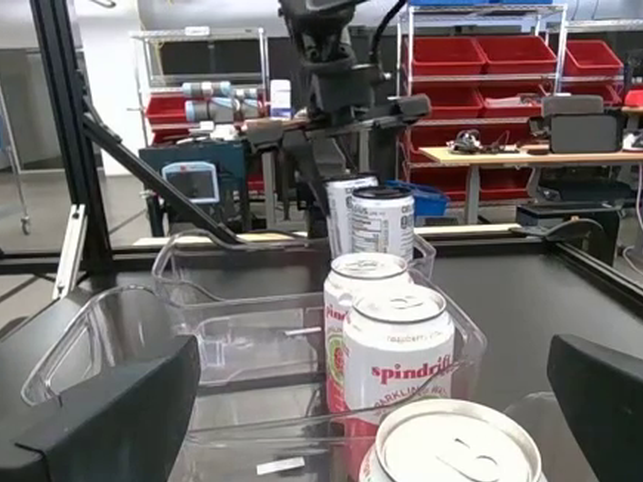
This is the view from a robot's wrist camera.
<question>Report fingertip-to-silver can located at x=451, y=478 range. Roughly is fine.</question>
<answer>About 7 centimetres.</answer>
